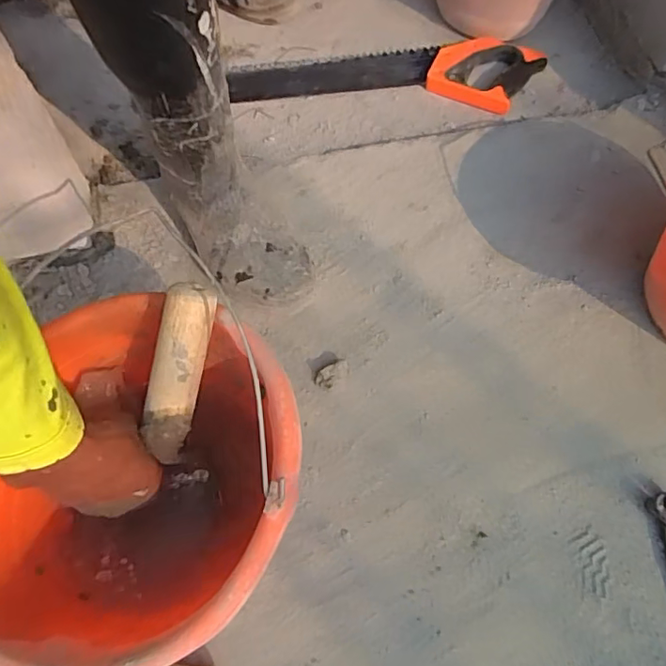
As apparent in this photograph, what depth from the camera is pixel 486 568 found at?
17.75 inches

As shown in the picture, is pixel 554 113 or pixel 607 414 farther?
pixel 554 113

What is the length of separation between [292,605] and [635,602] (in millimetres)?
303

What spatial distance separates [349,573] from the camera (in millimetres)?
459

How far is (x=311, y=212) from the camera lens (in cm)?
64.5

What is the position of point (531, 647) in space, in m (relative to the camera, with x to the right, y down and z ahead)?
(0.171, 0.271, 0.421)

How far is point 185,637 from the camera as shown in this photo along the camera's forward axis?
0.995ft

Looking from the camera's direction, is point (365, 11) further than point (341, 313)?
Yes

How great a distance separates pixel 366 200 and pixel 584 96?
15.71 inches

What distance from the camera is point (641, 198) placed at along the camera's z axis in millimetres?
642

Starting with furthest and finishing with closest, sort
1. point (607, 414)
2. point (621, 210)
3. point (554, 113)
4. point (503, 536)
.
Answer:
point (554, 113), point (621, 210), point (607, 414), point (503, 536)

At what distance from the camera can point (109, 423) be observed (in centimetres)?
38.2

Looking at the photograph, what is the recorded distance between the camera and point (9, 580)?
372 mm

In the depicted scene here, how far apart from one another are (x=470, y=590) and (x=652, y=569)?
17.0cm

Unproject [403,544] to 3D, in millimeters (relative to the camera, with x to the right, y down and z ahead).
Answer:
(65, 194, 467)

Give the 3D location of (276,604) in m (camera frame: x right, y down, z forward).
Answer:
(-0.048, 0.236, 0.450)

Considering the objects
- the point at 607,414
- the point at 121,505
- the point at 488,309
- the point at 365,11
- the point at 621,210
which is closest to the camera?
the point at 121,505

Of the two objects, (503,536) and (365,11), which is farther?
(365,11)

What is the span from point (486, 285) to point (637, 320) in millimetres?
174

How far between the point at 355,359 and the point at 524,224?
0.282 metres

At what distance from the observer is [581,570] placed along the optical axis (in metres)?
0.446

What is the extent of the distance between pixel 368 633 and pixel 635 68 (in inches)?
32.74

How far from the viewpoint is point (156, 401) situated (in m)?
0.384
